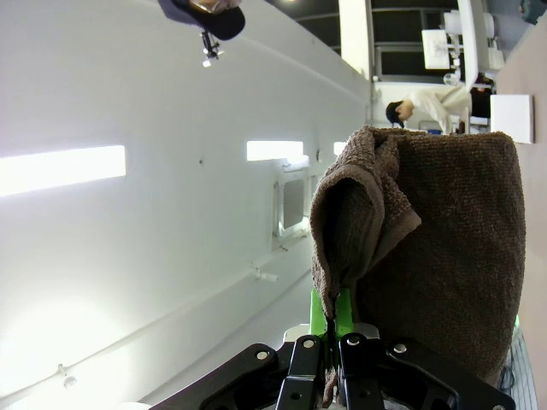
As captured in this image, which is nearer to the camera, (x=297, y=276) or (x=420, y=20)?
(x=297, y=276)

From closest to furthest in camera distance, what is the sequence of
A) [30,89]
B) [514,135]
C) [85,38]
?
[514,135] < [30,89] < [85,38]

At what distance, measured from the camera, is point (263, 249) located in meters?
2.945

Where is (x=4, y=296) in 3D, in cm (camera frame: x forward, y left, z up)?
(105.2, 125.2, -39.0)

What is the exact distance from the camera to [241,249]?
2646 mm

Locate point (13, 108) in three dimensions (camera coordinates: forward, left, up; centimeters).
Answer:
(102.9, 118.5, 49.4)

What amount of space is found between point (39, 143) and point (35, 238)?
0.457 metres

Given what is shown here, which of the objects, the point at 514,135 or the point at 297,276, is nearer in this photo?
the point at 514,135

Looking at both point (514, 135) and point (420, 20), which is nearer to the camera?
point (514, 135)

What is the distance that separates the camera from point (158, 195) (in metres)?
1.861

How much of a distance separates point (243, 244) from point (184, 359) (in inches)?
42.26

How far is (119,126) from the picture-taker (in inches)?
61.65

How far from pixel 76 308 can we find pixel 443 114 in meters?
2.824

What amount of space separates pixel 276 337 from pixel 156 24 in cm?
298.5

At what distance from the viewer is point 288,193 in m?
3.232

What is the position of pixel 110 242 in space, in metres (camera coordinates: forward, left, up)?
(1.591, 0.886, -0.155)

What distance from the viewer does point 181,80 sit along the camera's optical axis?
1890 mm

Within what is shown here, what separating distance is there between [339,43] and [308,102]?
3.103 meters

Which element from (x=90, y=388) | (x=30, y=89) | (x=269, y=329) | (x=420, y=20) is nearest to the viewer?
(x=30, y=89)

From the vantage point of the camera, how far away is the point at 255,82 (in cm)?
257.6

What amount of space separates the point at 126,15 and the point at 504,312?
6.706 ft

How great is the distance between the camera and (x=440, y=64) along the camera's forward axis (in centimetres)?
376.4

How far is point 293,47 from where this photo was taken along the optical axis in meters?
3.066
